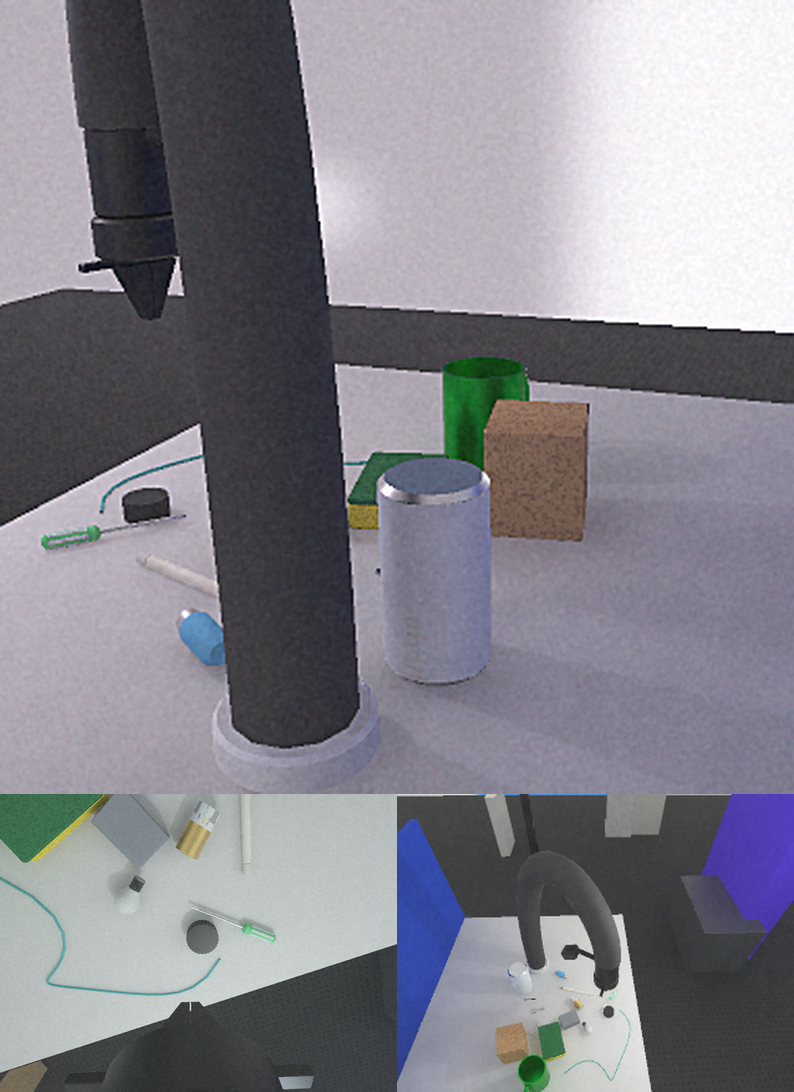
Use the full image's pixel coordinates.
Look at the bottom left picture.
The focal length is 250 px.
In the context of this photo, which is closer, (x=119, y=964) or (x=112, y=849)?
(x=112, y=849)

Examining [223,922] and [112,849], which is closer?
[112,849]

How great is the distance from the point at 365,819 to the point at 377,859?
0.048 m

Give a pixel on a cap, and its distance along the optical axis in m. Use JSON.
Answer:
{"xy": [202, 936], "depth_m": 0.301}

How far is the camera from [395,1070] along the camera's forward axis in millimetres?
1646

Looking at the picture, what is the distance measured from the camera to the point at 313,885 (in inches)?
11.78

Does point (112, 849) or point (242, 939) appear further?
point (242, 939)

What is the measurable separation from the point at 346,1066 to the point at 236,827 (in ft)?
6.105

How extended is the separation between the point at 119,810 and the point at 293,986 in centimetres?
132.4

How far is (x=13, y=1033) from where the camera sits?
0.372m

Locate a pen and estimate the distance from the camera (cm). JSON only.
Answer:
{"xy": [246, 834], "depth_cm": 26.6}

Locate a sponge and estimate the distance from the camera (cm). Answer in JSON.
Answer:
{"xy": [43, 820], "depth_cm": 24.0}

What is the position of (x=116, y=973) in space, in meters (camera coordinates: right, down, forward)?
(-0.110, 0.040, 0.337)

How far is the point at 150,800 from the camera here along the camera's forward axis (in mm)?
260

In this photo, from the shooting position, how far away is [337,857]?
0.943 feet

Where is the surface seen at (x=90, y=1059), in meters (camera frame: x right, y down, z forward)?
(-0.655, 0.708, 1.532)

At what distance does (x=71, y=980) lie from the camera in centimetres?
34.0

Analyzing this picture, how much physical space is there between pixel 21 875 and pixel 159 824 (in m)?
0.167

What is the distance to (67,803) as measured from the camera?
0.235 m

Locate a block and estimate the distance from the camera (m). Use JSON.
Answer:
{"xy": [130, 828], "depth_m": 0.246}

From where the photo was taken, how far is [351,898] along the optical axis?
30.7cm

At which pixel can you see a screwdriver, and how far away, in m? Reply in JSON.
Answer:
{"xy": [245, 928], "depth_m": 0.305}

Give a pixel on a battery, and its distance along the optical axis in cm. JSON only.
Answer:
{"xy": [197, 830], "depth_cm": 24.9}
